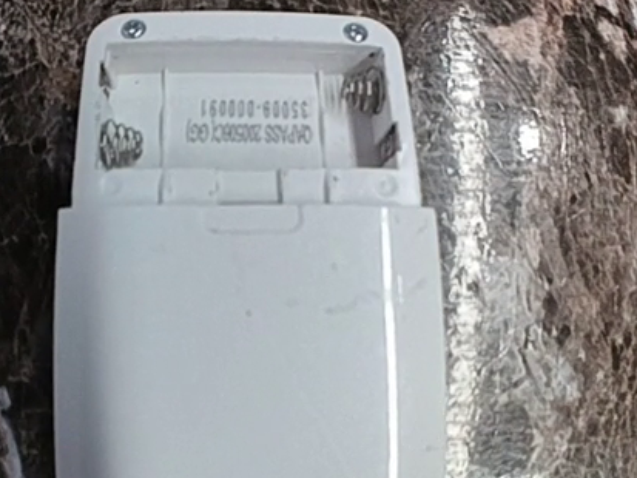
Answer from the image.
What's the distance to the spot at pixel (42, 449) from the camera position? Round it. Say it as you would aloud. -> Nine centimetres
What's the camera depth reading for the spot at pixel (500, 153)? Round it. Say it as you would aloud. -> Ten centimetres
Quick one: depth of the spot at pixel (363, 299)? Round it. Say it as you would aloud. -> Seven centimetres
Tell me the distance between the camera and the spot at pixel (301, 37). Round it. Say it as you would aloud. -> Nine centimetres
